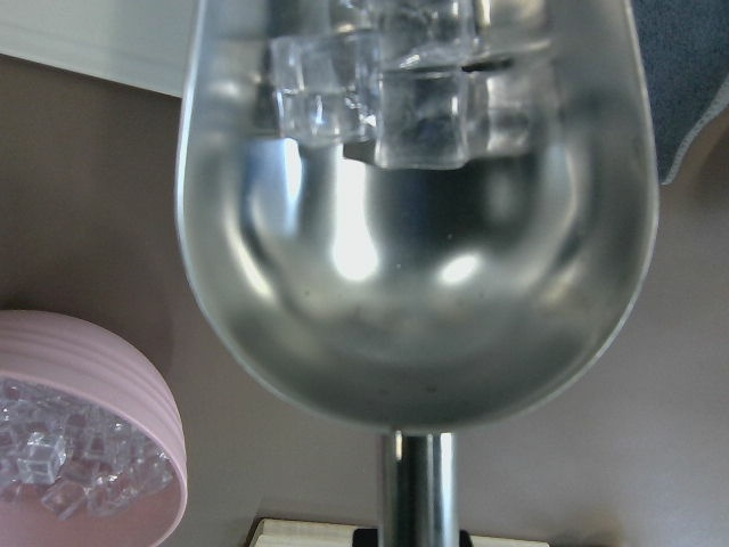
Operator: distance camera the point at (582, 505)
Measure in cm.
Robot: Roughly 55.8 centimeters.
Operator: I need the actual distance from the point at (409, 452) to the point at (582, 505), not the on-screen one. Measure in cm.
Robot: Roughly 51.2 centimeters.
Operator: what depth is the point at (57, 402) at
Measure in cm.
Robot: Roughly 33.9 centimeters.
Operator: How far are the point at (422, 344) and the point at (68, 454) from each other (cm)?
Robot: Roughly 29.1 centimeters.
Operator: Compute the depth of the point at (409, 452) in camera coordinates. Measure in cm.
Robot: Roughly 14.0 centimeters.
